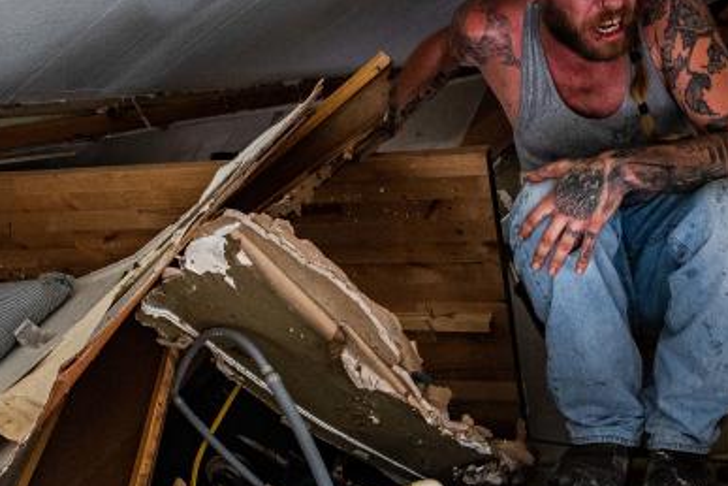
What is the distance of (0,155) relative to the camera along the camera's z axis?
342 centimetres

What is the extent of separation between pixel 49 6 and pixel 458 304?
1.13 meters

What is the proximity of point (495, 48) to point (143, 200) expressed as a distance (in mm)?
840

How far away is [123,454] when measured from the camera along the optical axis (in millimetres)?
2545

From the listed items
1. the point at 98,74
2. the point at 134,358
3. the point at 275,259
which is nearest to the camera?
the point at 275,259

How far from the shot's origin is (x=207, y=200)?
2382mm

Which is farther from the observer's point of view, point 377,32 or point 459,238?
point 377,32

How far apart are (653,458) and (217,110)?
176 centimetres

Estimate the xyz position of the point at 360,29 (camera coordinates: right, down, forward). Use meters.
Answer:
(-0.01, -0.57, 3.49)

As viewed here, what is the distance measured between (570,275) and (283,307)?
1.85ft

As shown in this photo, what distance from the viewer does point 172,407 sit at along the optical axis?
2834 millimetres

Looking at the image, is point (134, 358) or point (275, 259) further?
point (134, 358)

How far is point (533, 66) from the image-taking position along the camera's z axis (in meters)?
2.75

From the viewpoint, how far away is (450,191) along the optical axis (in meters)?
2.88

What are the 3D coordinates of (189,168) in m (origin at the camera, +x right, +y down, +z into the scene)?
(-0.38, -0.16, 2.86)

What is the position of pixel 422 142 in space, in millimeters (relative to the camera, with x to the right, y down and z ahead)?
(171, -303, 3979)

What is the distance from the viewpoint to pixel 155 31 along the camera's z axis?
301cm

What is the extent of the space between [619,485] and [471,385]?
29.0 inches

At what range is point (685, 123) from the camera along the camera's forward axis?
273 centimetres

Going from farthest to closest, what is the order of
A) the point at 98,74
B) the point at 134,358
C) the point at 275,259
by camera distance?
the point at 98,74 → the point at 134,358 → the point at 275,259

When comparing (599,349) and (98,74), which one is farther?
(98,74)

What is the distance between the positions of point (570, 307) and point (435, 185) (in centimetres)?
51

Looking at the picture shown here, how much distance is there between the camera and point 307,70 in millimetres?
3705
